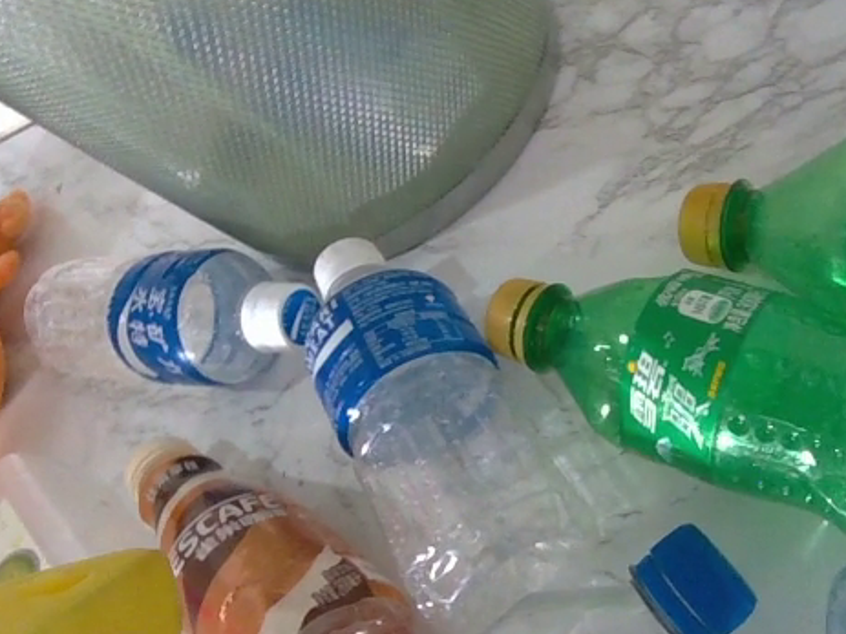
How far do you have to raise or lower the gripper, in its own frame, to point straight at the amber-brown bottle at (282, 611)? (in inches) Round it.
4in down
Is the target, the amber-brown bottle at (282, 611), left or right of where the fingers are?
Left
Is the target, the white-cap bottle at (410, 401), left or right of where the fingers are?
Left
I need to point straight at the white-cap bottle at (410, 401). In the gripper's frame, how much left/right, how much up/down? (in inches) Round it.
2in left / 2in down
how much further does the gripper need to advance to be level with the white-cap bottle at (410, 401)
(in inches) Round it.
~5in
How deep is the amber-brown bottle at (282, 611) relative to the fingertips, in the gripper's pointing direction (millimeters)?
~87mm
